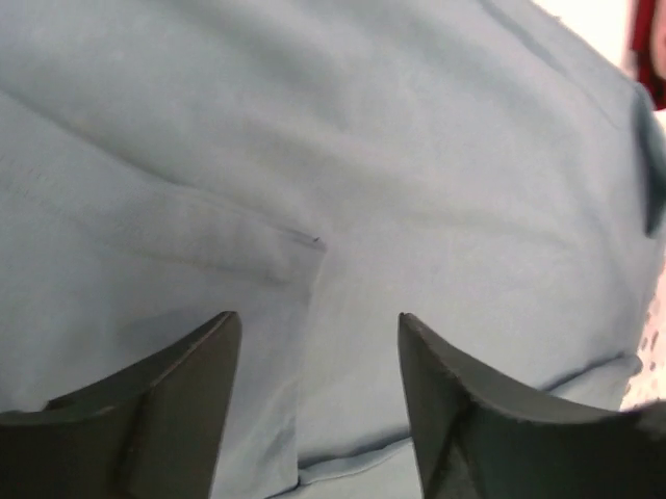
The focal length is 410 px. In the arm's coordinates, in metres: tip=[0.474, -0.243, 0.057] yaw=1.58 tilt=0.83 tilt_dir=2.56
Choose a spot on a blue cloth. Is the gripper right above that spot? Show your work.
Blue cloth: pixel (323, 168)
Going straight down, the gripper lands at: (271, 292)
Gap right in the picture ≈ 0.027 m
Gap up in the picture ≈ 0.055 m
Picture right, in the arm's axes = (cos(yaw), sin(yaw)) = (cos(1.58), sin(1.58)) = (-0.009, 1.000)
Picture up, in the arm's axes = (-sin(yaw), cos(yaw)) = (-1.000, -0.009)
Move = gap right × picture right + gap up × picture up = 0.027 × (-0.009, 1.000) + 0.055 × (-1.000, -0.009) = (-0.055, 0.027) m
Goal = tip + move = (0.474, -0.243) + (-0.055, 0.027) = (0.419, -0.216) m
Length of the move = √((-0.055)² + 0.027²) = 0.061 m
Lined up (within 0.02 m)? 0.061 ≥ 0.02, so no
